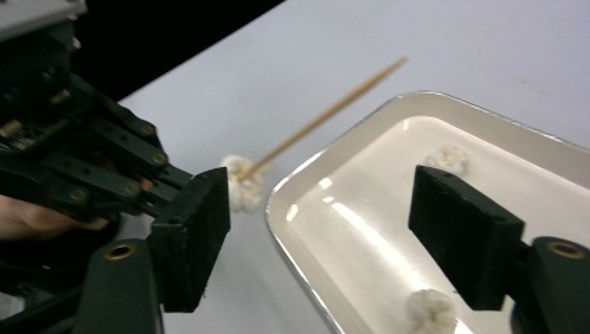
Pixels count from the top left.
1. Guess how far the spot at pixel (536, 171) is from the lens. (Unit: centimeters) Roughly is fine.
The spot at pixel (536, 171) sits about 17 cm away.
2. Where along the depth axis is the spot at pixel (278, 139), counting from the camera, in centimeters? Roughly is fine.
27 cm or so.
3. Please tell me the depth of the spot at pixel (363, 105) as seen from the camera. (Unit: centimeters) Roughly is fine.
Depth: 26 cm.
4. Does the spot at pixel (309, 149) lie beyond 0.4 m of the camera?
no
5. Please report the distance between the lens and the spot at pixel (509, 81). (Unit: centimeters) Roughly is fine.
About 22 cm.
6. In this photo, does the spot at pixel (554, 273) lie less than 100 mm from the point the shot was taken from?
yes
